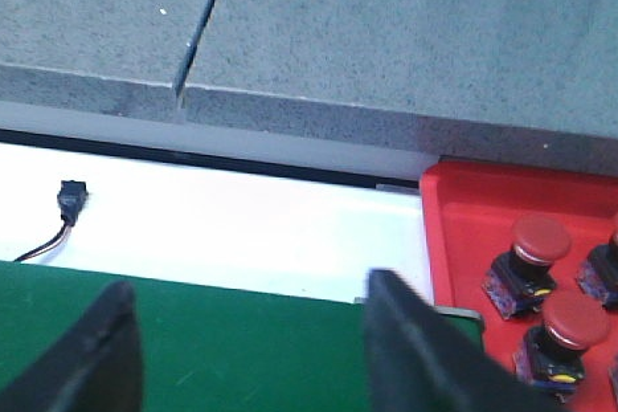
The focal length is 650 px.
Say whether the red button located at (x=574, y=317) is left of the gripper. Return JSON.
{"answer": false}
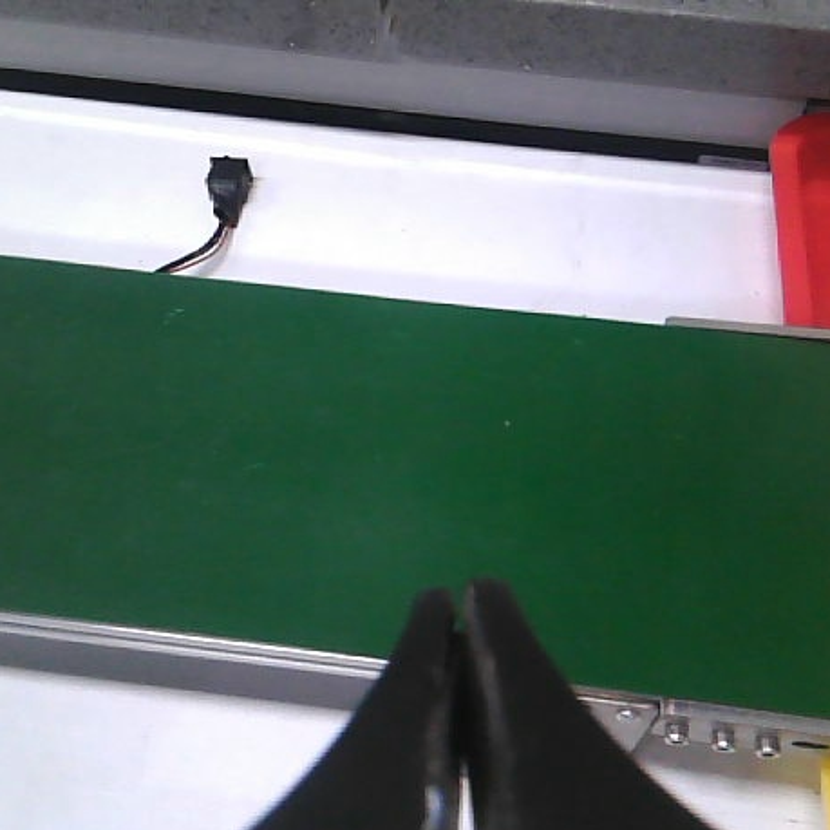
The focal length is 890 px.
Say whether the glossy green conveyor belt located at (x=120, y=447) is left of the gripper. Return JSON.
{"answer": true}
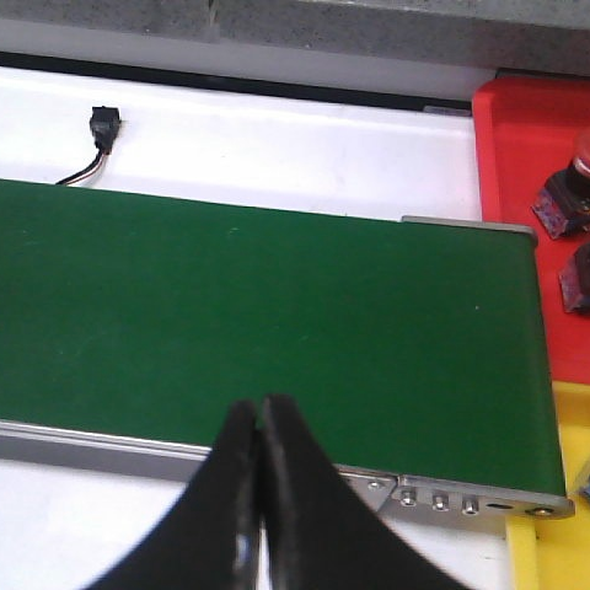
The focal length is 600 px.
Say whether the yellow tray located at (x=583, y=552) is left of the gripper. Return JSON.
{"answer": false}
